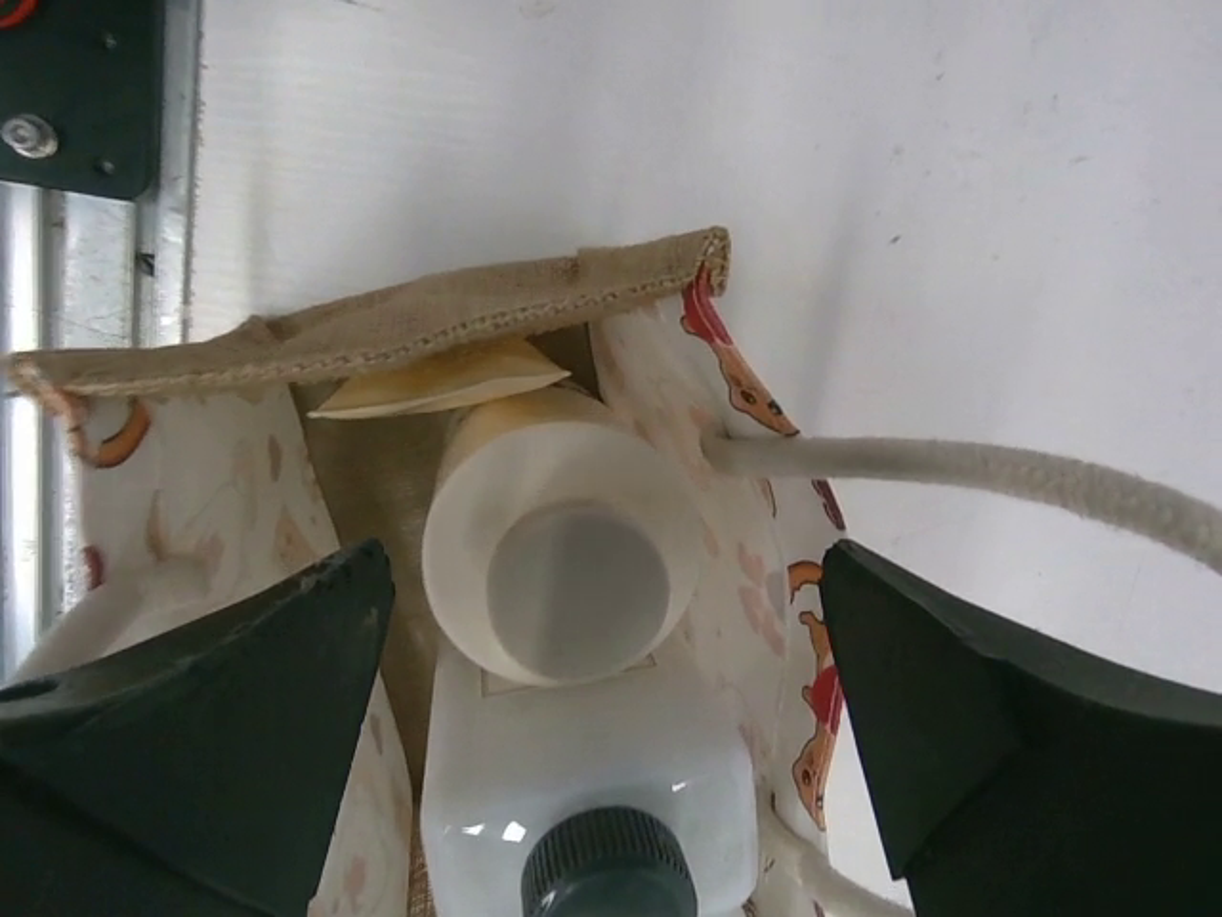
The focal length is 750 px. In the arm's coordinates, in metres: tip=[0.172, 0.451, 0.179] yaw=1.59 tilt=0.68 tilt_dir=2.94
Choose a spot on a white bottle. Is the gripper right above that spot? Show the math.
White bottle: at (638, 749)
Going straight down, the gripper lands at: (600, 540)
Gap right in the picture ≈ 0.008 m
Gap up in the picture ≈ -0.049 m
Picture right, in the arm's axes = (cos(yaw), sin(yaw)) = (cos(1.59), sin(1.59)) = (-0.019, 1.000)
Picture up, in the arm's axes = (-sin(yaw), cos(yaw)) = (-1.000, -0.019)
Move = gap right × picture right + gap up × picture up = 0.008 × (-0.019, 1.000) + (-0.049) × (-1.000, -0.019) = (0.049, 0.009) m
New position = tip + move = (0.172, 0.451) + (0.049, 0.009) = (0.221, 0.460) m
Distance to move = √(0.049² + 0.009²) = 0.050 m
Lined up (within 0.02 m)? 0.050 ≥ 0.02, so no
